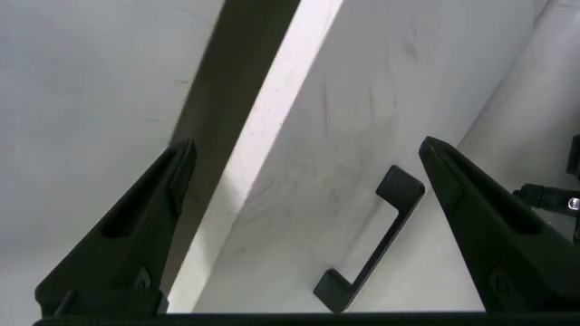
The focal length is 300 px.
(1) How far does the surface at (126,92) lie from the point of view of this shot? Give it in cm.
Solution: 11.6 cm
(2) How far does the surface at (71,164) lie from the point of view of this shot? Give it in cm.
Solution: 11.8 cm
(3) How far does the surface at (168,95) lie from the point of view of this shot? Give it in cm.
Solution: 12.6 cm
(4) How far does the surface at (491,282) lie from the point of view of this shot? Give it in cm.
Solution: 8.6 cm
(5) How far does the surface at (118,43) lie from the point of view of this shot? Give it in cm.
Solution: 10.7 cm
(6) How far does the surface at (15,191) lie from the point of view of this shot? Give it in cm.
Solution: 11.2 cm
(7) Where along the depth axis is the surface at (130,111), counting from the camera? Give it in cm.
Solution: 12.1 cm
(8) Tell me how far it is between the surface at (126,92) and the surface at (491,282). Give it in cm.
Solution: 14.1 cm
